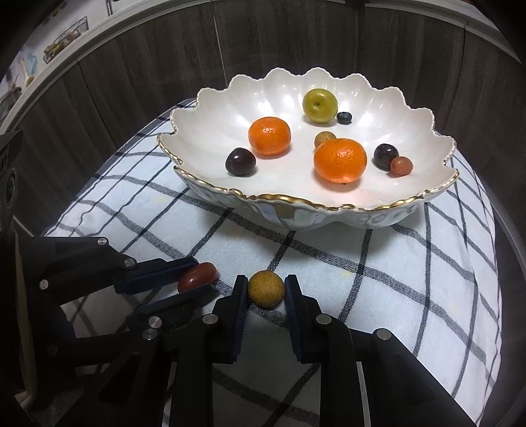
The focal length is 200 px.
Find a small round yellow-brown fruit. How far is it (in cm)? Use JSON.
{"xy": [266, 289], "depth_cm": 10.9}
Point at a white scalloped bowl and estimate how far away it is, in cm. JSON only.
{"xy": [329, 210], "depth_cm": 9.1}
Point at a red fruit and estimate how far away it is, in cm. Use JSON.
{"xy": [196, 277], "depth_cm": 12.2}
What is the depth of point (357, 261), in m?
0.137
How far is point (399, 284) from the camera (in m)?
0.120
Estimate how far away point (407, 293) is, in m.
0.114
